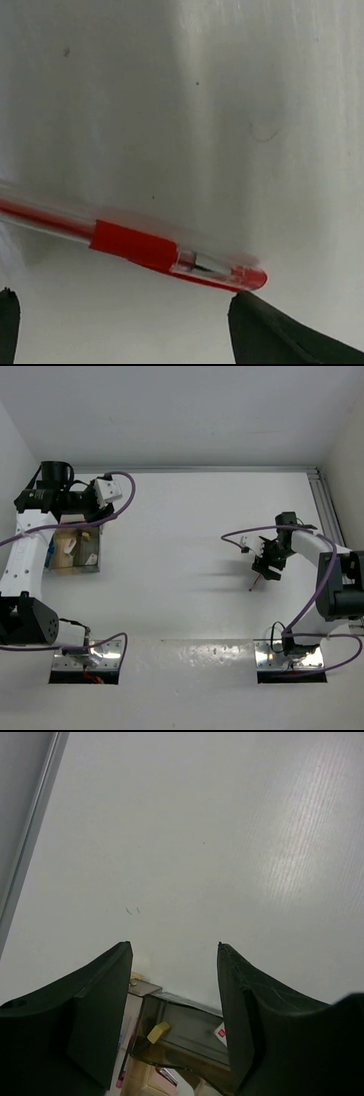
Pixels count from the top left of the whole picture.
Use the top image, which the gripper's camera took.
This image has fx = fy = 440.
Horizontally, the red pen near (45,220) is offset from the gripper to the left.
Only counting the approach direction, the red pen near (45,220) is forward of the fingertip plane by 2 cm.
